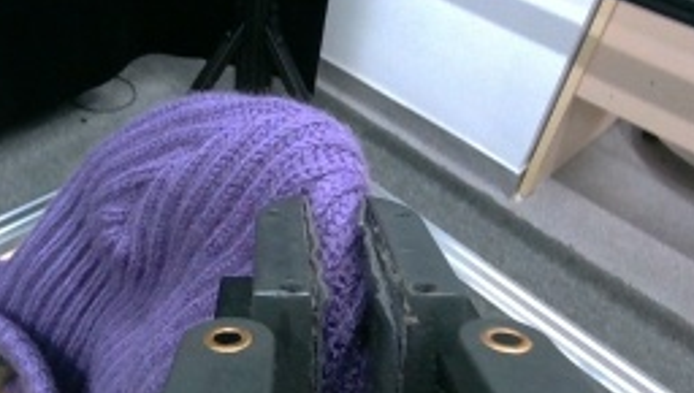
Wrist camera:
the surface at (492,155) / the surface at (454,299) distance	1.58 m
the surface at (55,321)/the surface at (323,96) farther from lens	the surface at (323,96)
front-most of the surface at (454,299), the surface at (120,104)	the surface at (454,299)
distance the surface at (323,96) to the surface at (120,104)	0.63 m
the surface at (492,155) depth estimate	1.61 m
straight-line distance the surface at (55,321) to the surface at (107,52)	1.64 m
